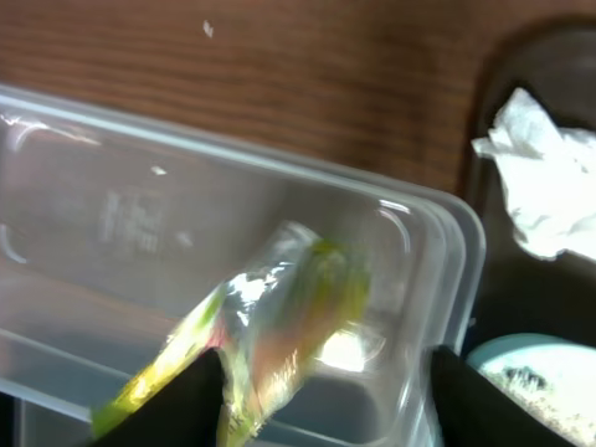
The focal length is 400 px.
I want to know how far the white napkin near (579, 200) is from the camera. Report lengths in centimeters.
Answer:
19.3 cm
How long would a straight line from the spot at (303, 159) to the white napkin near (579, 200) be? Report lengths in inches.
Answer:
6.0 in
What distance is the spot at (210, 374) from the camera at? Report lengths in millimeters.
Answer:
84 mm
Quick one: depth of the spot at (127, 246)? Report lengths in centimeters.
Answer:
28.0 cm
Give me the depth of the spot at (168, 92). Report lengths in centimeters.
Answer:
26.8 cm
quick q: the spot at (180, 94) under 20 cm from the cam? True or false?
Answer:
false
